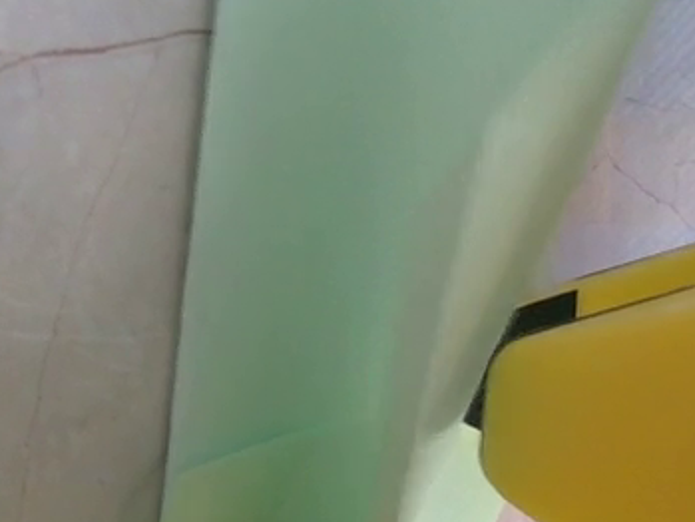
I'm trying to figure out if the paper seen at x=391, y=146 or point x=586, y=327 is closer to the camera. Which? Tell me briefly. Point x=586, y=327 is the nearer one.
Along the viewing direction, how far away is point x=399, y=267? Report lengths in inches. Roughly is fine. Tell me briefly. Looks like 4 inches.
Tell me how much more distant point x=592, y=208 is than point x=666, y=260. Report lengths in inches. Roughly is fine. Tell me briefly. Around 2 inches, I think.
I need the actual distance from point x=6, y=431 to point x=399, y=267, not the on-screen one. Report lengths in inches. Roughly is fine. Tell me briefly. Straight line: 2 inches.
